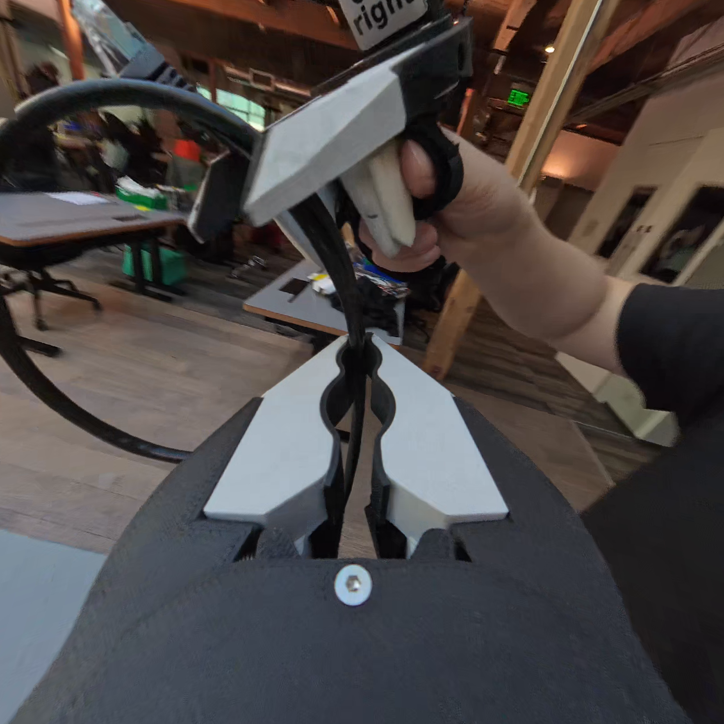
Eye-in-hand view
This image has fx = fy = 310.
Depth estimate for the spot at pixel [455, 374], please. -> About 295.9 centimeters.
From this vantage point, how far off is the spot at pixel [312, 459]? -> 7.6 centimeters.
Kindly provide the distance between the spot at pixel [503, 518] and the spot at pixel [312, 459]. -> Somewhere around 4.3 centimeters.
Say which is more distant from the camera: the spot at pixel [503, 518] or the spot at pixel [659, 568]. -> The spot at pixel [659, 568] is further away.
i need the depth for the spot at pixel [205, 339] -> It's roughly 245.2 centimeters from the lens.
